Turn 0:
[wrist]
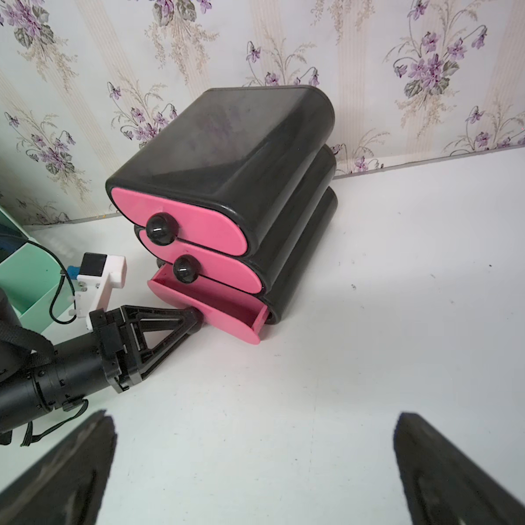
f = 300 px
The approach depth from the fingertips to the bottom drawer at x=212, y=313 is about 9.3 inches.
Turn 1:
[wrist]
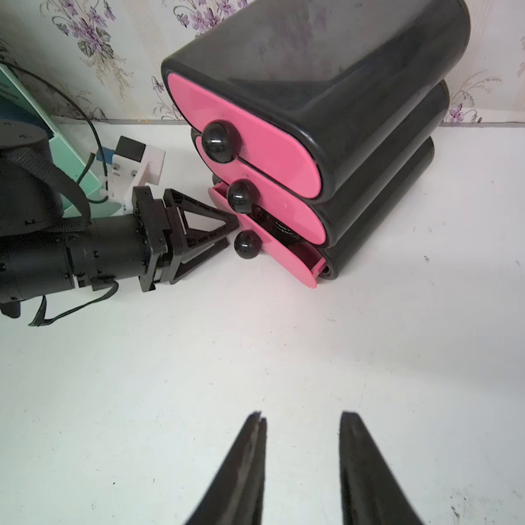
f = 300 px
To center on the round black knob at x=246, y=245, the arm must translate left.
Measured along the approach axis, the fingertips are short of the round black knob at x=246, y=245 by 9.4 inches.
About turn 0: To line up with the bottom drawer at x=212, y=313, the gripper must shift left.
